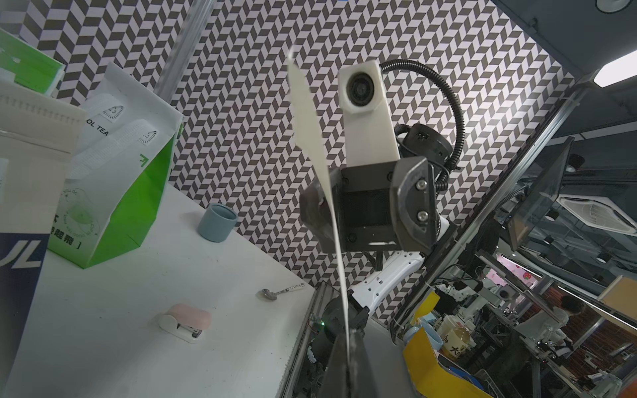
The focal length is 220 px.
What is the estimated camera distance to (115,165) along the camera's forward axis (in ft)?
1.040

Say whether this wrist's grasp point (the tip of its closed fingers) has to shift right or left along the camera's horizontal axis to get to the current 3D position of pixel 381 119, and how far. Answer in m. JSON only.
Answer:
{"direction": "right", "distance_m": 0.036}

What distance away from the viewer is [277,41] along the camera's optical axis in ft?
2.146

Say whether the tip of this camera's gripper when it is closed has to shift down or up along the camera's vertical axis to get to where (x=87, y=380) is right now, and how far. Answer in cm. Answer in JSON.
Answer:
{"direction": "down", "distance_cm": 12.2}

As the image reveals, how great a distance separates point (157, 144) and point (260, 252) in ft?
1.322

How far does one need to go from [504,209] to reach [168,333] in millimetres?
845

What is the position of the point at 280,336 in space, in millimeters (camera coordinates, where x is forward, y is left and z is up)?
(466, 120, -241)

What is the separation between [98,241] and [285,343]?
350 mm

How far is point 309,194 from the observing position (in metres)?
0.131

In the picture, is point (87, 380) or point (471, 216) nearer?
point (87, 380)

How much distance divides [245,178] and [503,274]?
2.538ft

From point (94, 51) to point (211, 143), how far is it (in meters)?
0.286

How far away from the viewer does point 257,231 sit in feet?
2.495

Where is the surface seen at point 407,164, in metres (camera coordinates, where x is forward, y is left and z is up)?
(0.152, -0.047, 0.032)

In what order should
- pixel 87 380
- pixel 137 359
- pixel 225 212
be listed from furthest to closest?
pixel 225 212 → pixel 137 359 → pixel 87 380

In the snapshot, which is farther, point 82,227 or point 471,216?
point 471,216

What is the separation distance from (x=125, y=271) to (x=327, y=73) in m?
0.650

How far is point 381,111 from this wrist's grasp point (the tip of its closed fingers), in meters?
0.158

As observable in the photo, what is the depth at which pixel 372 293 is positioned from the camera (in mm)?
448

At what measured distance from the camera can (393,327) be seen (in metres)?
0.743

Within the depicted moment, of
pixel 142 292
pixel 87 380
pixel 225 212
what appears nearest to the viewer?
pixel 87 380

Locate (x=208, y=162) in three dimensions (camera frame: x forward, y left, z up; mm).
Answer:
(728, 424, 157)

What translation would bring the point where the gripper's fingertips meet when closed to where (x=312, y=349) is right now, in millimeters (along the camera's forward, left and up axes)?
(365, 55, -211)

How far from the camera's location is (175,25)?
0.613 meters

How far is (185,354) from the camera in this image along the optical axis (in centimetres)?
32.9

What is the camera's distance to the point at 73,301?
298 millimetres

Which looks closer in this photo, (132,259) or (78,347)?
(78,347)
